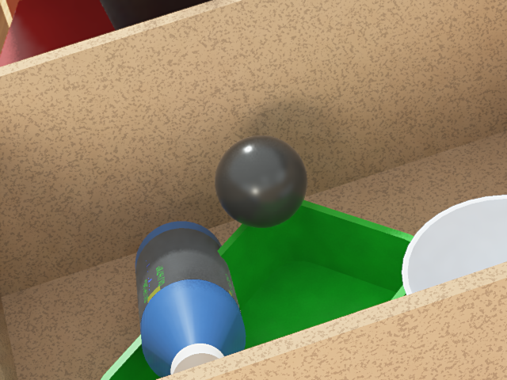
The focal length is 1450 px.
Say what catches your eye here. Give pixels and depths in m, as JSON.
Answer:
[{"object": "bottle", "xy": [185, 299], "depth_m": 0.790}]

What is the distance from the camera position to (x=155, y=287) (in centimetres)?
82.1

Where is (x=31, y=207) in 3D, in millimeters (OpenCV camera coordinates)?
(-143, 11, 936)

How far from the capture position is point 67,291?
0.966 meters

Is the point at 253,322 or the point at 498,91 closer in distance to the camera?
the point at 253,322

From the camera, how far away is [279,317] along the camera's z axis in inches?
35.72

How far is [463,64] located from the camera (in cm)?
96.2

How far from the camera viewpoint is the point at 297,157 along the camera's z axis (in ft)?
2.875

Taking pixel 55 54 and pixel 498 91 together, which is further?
pixel 498 91

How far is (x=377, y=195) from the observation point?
0.981 m

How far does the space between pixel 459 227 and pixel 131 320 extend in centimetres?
22.7

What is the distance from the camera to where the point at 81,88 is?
35.13 inches

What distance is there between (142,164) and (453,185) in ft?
0.686

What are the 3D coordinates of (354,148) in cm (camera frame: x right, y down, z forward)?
(6.8, -2.8, 97.9)

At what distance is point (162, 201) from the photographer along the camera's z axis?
962mm

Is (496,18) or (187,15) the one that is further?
(496,18)

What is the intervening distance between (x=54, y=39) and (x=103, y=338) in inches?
14.31

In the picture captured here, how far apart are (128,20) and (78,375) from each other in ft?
0.979
